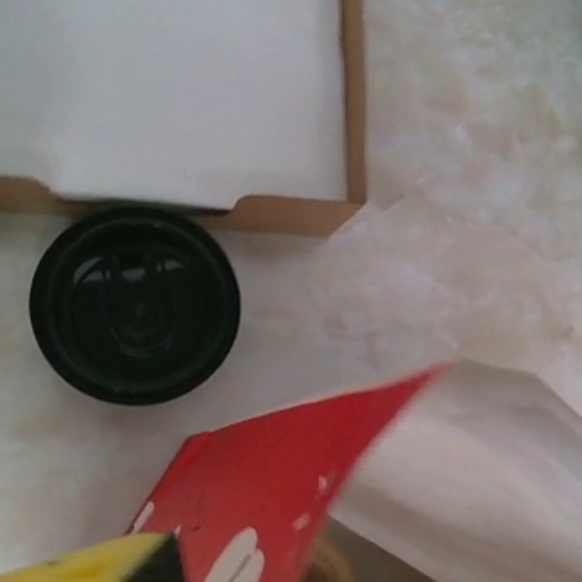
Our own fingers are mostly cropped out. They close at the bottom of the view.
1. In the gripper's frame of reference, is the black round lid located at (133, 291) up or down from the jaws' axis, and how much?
6.2 centimetres down
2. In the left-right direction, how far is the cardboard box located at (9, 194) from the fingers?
16.8 centimetres left
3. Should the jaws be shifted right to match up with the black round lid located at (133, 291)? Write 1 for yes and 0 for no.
0
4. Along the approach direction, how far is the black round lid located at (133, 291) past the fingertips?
23.0 centimetres
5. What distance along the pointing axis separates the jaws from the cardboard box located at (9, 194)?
23.0 centimetres
